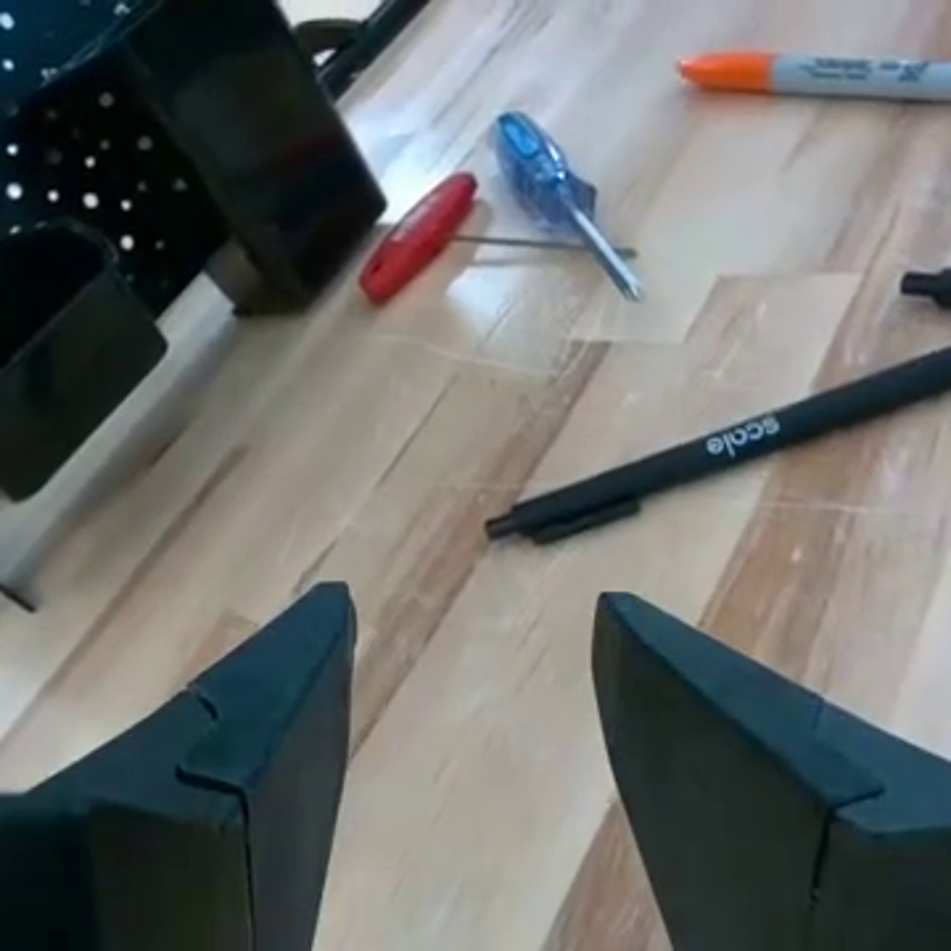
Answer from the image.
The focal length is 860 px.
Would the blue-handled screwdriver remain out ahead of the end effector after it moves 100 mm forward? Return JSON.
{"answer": true}

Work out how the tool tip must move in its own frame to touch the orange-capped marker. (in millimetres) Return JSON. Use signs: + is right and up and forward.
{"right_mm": 151, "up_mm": 88, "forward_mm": 237}

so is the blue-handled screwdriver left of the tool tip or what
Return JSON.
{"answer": false}

